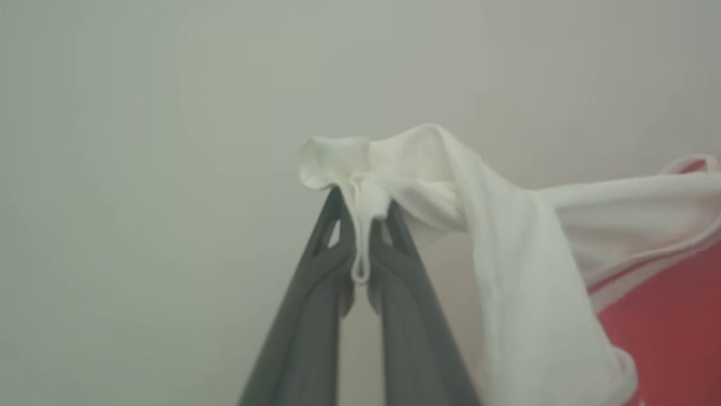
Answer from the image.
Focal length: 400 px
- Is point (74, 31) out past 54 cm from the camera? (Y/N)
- N.
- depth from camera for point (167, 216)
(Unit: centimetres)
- Approximately 31 cm.
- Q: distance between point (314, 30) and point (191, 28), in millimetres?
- Approximately 87 mm.
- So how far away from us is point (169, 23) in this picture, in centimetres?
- Approximately 27 cm.
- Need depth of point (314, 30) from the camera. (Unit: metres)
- Approximately 0.29 m.
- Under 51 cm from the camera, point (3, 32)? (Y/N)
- Y.
